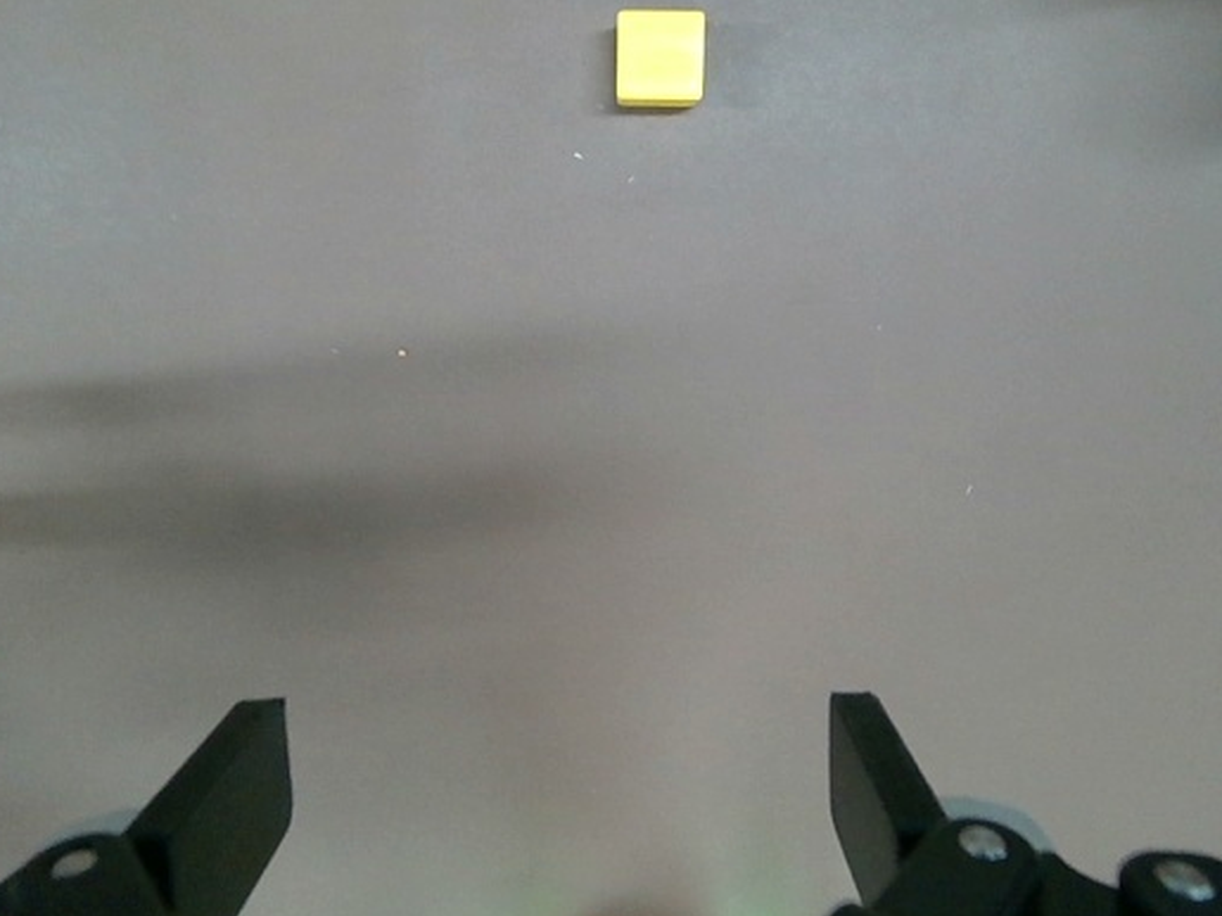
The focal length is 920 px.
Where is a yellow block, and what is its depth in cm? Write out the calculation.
Pixel: (663, 58)
Edges: (659, 10), (659, 110)
Size in the image = 110 − 10 = 100 px
Physical size ≈ 5.5 cm
Distance from the camera = focal length × physical size ÷ size in the image = 920 × 5.5 ÷ 100 = 50.6 cm
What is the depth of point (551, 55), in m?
0.57
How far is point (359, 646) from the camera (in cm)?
64.8
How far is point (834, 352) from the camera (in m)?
0.60
